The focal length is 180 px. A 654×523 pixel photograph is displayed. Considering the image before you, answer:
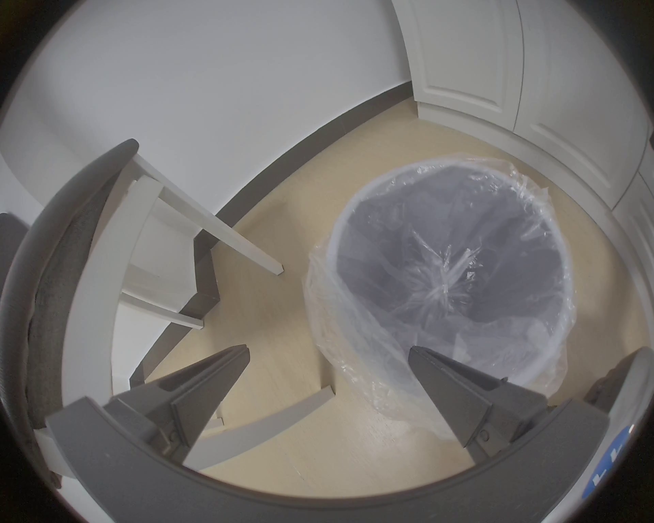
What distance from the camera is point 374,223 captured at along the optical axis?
0.187 m

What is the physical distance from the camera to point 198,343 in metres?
0.503

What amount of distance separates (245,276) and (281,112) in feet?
1.952

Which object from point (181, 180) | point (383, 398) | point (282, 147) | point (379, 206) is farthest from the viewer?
point (282, 147)

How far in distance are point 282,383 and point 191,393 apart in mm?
392

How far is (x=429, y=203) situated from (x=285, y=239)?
1.432 feet

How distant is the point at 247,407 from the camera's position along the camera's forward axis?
352mm

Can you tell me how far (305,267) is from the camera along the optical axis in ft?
1.545

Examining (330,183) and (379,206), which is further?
(330,183)

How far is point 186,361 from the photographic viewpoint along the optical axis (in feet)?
1.609

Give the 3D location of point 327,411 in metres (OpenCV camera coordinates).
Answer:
(0.002, 0.308, 0.297)

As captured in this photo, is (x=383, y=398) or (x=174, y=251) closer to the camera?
(x=383, y=398)

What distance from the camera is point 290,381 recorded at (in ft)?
1.151

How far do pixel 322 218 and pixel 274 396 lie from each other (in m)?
0.496

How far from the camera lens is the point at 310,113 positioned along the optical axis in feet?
1.831

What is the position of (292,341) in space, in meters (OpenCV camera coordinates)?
(-0.082, 0.188, 0.392)

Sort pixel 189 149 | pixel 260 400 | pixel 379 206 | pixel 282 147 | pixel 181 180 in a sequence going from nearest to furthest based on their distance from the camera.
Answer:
pixel 379 206
pixel 260 400
pixel 189 149
pixel 181 180
pixel 282 147

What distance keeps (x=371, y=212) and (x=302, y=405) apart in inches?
10.85

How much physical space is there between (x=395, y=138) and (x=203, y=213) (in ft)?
2.290

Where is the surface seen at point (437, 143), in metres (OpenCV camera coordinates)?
(0.393, -0.424, 0.487)

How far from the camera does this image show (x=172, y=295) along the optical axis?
16.52 inches

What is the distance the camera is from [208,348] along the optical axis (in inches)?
18.77

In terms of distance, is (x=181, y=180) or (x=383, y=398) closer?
(x=383, y=398)
